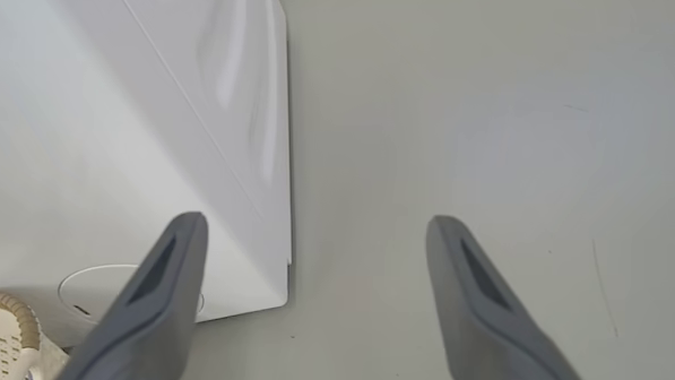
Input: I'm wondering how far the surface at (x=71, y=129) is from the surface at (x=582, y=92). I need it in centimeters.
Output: Just about 41.2 cm.
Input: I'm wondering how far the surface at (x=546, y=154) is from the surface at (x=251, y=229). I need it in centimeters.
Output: Just about 24.7 cm.
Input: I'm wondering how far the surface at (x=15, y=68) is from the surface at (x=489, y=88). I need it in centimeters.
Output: Just about 40.8 cm.
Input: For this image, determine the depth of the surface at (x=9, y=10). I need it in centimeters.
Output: 22.2 cm from the camera.
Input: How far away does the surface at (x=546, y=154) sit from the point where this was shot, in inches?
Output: Its depth is about 18.5 in.
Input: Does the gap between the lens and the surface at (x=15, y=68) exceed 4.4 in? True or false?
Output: true
